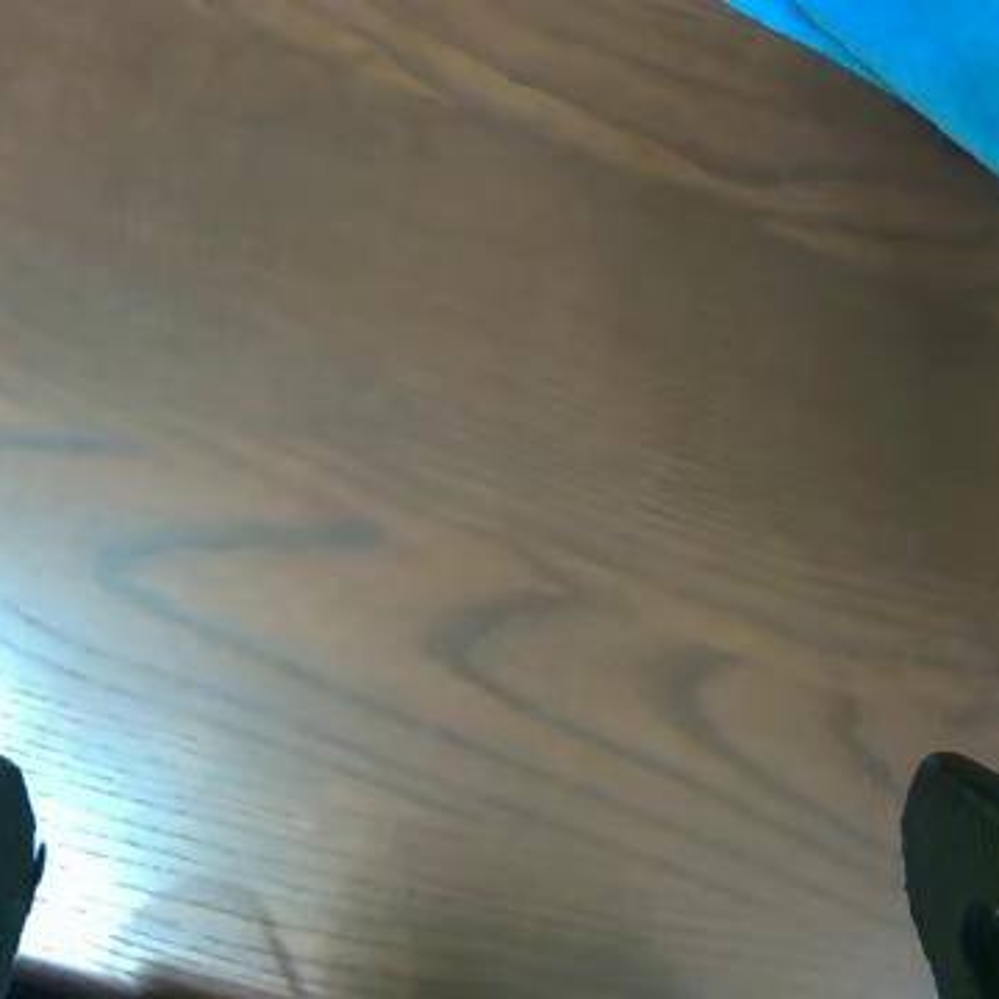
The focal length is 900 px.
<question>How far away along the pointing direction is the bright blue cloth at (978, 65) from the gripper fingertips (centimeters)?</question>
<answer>32.9</answer>
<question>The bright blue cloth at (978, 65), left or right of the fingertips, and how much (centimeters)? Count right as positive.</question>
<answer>20.8</answer>
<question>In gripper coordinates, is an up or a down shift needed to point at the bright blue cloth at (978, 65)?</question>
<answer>up</answer>
